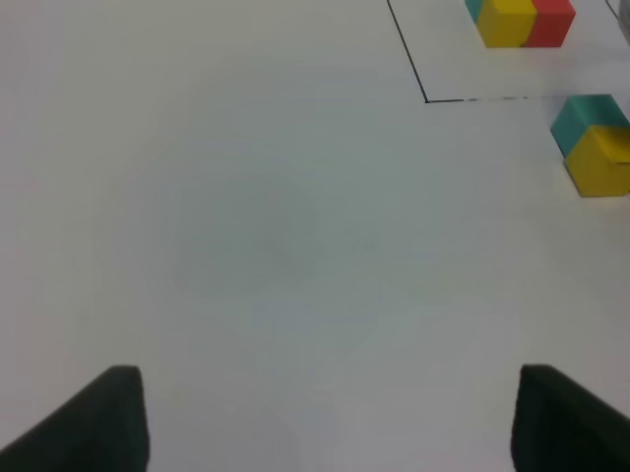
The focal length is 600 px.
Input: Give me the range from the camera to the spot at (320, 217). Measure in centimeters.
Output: 43.8 centimeters
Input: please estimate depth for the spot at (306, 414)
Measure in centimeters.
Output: 34.9 centimeters
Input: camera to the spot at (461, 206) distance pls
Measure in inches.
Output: 17.8 inches
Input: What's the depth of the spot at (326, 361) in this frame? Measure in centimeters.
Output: 37.0 centimeters
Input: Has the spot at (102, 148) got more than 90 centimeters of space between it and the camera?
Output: No
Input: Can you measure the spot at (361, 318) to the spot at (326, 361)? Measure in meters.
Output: 0.039 meters
